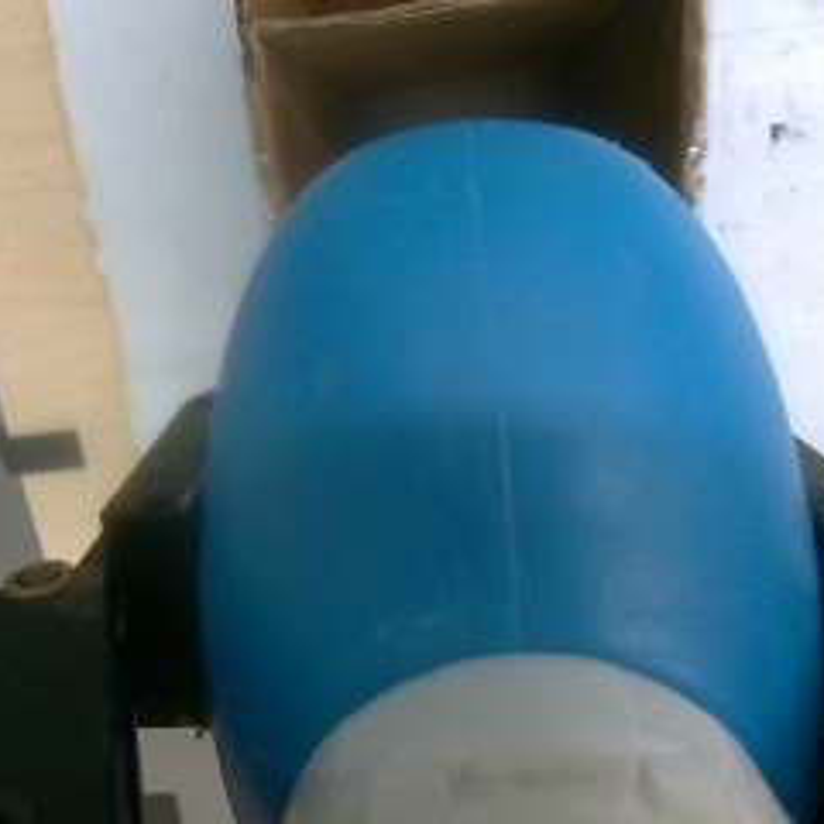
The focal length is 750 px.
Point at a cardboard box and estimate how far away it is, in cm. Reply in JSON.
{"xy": [619, 73], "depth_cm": 21.6}
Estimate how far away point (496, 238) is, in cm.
7.6
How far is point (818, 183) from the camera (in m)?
0.31
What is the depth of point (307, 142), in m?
0.21
